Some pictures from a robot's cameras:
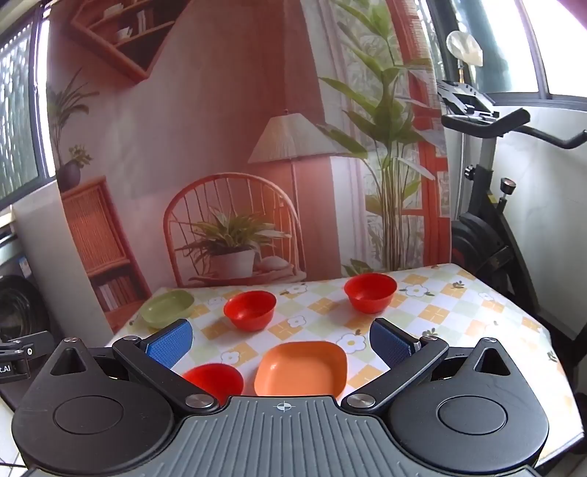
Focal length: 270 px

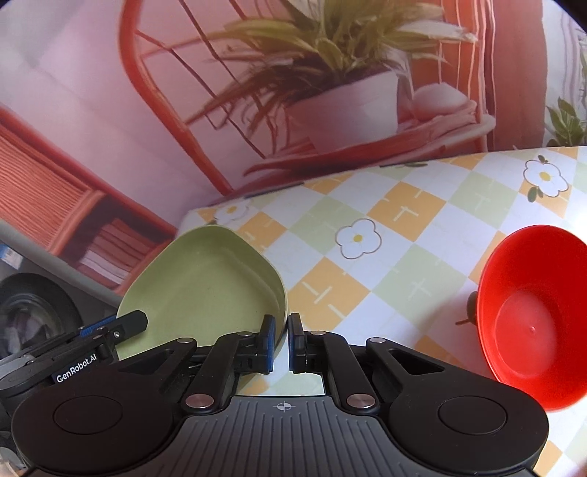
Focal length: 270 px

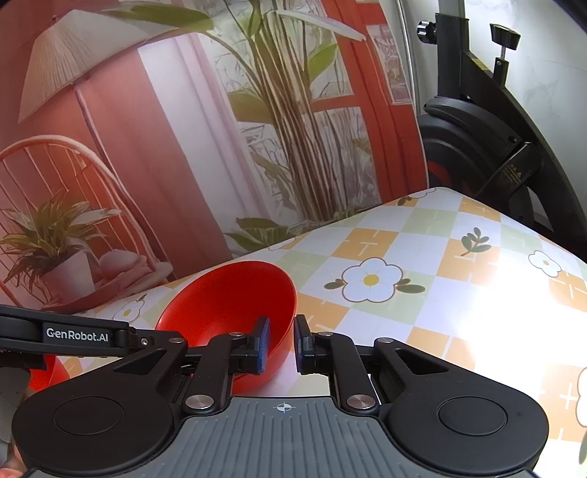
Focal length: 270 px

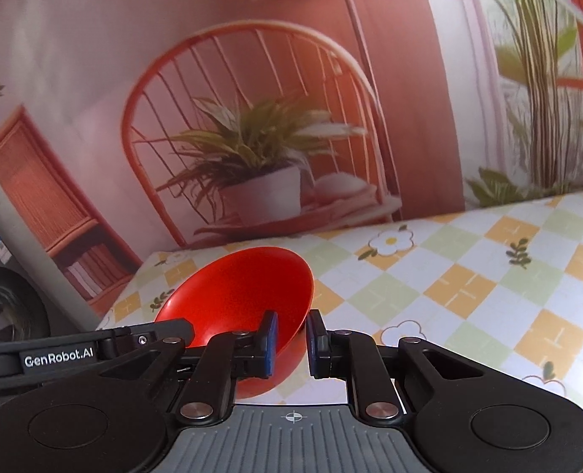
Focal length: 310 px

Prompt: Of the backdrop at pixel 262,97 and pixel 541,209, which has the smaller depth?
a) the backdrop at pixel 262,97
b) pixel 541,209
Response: b)

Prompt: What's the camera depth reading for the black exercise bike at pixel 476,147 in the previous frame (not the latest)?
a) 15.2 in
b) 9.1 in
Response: a)

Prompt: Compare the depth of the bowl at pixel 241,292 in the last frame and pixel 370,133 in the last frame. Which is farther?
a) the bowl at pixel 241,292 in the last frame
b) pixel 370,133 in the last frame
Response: b)

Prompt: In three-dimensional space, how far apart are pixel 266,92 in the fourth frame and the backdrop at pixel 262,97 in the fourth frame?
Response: 0.4 in

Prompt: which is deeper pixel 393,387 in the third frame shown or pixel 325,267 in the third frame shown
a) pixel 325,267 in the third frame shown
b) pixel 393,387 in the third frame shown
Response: a)

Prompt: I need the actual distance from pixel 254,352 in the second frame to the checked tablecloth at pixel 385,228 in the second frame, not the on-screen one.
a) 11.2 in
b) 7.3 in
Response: b)

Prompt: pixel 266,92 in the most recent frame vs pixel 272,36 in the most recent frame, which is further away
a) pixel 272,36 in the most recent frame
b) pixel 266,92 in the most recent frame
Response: b)

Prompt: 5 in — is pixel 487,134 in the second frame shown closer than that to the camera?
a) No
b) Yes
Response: a)

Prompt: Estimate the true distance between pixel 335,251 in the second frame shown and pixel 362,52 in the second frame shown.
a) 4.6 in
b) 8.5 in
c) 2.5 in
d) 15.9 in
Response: b)

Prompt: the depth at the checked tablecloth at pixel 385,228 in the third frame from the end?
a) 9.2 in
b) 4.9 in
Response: a)

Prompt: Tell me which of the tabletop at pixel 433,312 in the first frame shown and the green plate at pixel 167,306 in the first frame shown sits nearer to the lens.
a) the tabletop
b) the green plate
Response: a)

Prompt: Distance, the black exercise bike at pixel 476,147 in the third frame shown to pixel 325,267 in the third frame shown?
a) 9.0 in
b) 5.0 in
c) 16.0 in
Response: c)

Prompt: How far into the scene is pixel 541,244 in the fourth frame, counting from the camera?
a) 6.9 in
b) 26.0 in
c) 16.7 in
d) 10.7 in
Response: d)

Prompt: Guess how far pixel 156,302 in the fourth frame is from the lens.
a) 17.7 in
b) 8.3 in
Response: a)

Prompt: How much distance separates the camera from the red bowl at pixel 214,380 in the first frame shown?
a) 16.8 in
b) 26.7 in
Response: a)

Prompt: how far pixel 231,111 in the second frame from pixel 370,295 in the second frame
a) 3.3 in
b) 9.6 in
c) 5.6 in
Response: b)

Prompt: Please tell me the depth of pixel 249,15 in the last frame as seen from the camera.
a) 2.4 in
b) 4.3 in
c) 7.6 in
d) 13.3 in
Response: d)

